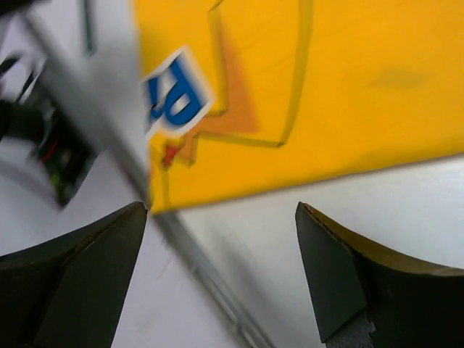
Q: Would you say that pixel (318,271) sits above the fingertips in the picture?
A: No.
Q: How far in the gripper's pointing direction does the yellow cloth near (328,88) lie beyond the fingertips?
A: Roughly 3.8 in.
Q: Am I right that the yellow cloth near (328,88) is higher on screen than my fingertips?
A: Yes.
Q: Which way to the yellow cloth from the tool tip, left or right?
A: Right.
